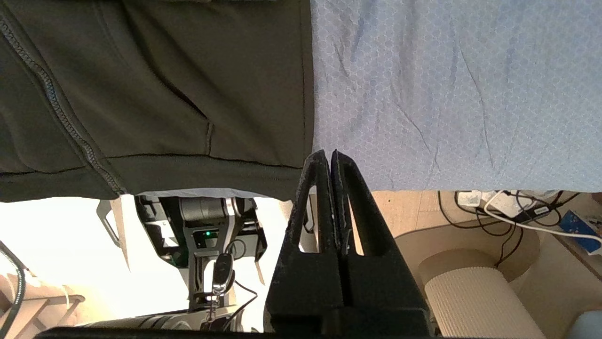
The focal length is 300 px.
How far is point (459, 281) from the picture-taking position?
1.036m

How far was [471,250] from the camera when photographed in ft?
3.710

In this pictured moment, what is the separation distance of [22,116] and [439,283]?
3.795 feet

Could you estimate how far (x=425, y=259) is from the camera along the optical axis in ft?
3.793

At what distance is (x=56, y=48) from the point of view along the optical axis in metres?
0.279

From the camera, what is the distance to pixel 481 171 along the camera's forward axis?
14.32 inches

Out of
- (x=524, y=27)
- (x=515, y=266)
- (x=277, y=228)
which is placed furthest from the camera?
(x=515, y=266)

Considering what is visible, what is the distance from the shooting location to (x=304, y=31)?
0.266 m

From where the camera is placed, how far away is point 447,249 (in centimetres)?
113.7

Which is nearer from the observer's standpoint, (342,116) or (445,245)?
(342,116)

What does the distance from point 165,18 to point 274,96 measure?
0.118m

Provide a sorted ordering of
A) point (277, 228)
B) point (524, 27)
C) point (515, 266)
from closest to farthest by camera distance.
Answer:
point (524, 27) < point (277, 228) < point (515, 266)

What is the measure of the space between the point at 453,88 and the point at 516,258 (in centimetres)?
115.8

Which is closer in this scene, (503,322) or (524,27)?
(524,27)

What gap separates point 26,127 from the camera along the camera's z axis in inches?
12.62

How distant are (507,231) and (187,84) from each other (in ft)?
3.916

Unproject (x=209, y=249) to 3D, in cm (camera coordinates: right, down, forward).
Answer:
(-25.6, 21.6, 85.1)

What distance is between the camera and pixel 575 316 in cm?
91.4

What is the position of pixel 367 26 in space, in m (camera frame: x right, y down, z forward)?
(0.057, -0.127, 0.266)

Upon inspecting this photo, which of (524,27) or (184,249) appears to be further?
(184,249)

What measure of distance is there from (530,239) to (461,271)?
29.5cm

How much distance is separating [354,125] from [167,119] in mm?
192

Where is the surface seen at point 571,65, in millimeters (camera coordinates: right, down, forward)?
(250, -98, 282)
